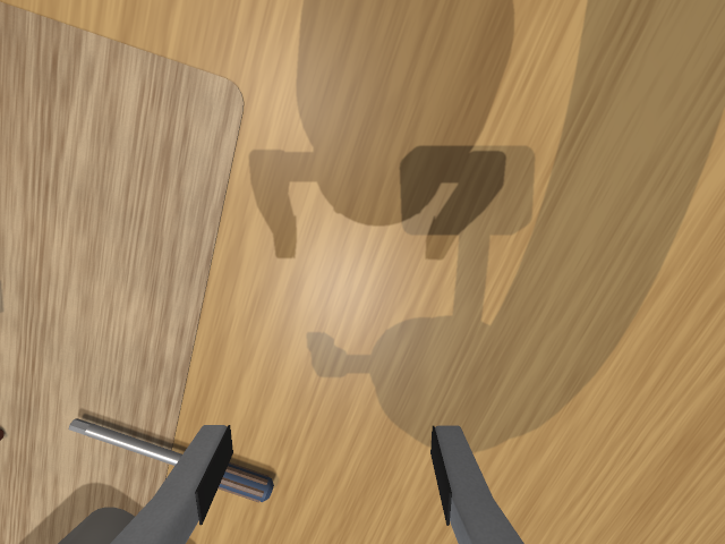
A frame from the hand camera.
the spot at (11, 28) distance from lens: 18.2 centimetres
